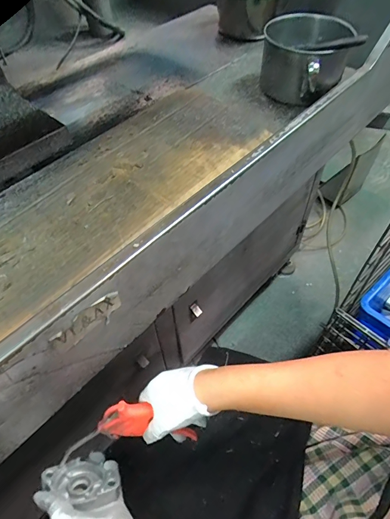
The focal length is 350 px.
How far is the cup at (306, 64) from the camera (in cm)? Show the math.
Opposite edges: (263, 38), (367, 38)
Physical size: about 15.7 cm
Size in the image = 367 - 263 = 104 px
Distance = focal length * physical size / size in the image = 350 * 15.7 / 104 = 52.8 cm
